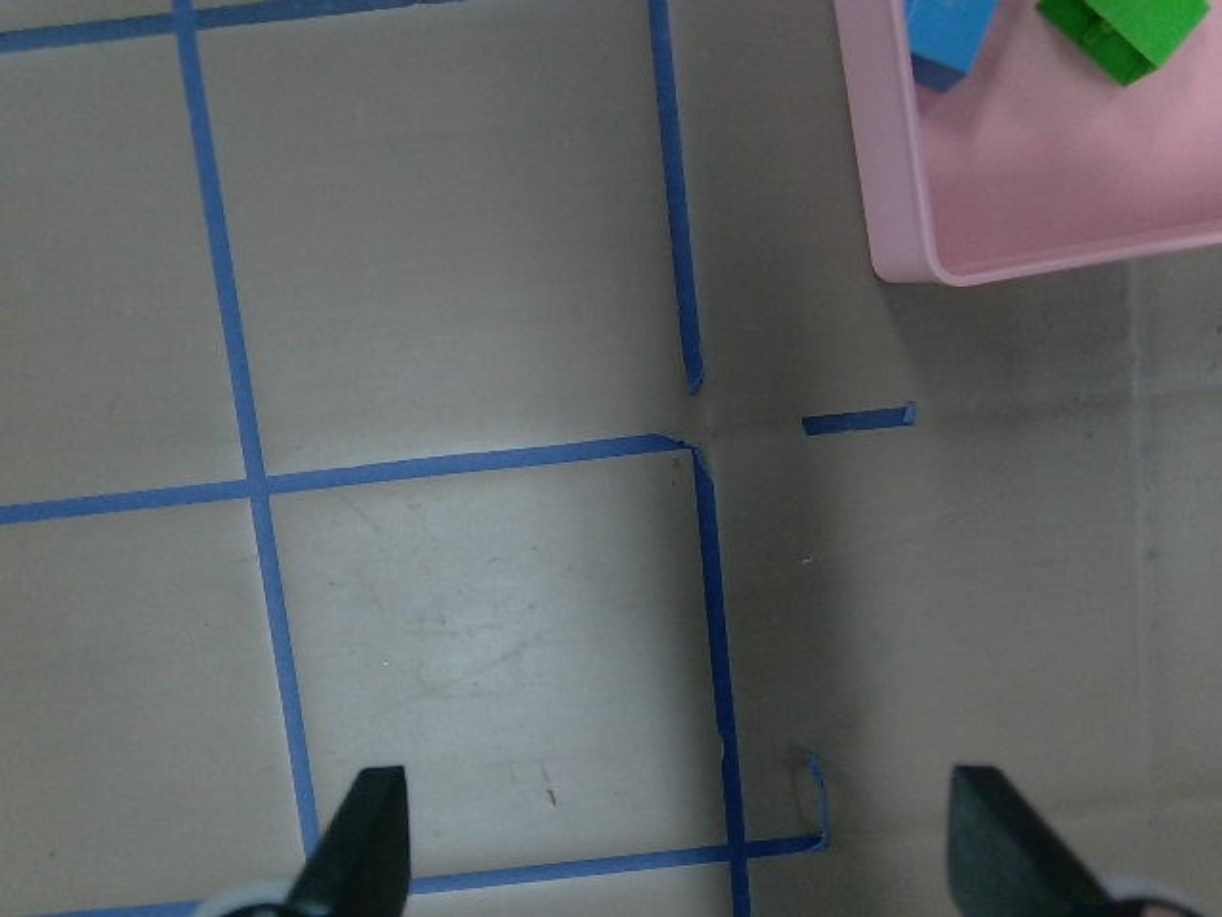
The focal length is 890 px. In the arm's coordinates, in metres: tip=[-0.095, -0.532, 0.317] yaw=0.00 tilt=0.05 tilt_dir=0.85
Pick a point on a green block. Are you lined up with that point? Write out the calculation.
Green block: at (1131, 37)
Where the gripper would land: (624, 522)
Gap right in the image ≈ 0.245 m
Gap up in the image ≈ 0.234 m
Image right, in the arm's axes = (cos(yaw), sin(yaw)) = (cos(0.00), sin(0.00)) = (1.000, 0.000)
Image up, in the arm's axes = (-sin(yaw), cos(yaw)) = (0.000, 1.000)
Move = gap right * image right + gap up * image up = 0.245 * (1.000, 0.000) + 0.234 * (0.000, 1.000) = (0.245, 0.234) m
Goal = tip + move = (-0.095, -0.532) + (0.245, 0.234) = (0.150, -0.298) m
Distance to move = sqrt(0.245^2 + 0.234^2) = 0.339 m
Lined up (within 0.02 m)? 0.339 >= 0.02, so no
